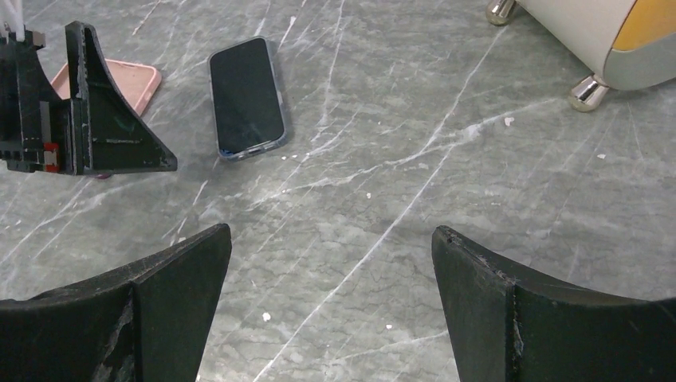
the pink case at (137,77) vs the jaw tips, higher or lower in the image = higher
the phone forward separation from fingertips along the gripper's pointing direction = 20 centimetres
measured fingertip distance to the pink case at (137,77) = 40 centimetres
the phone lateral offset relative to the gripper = 9 centimetres to the left
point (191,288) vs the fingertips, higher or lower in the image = lower
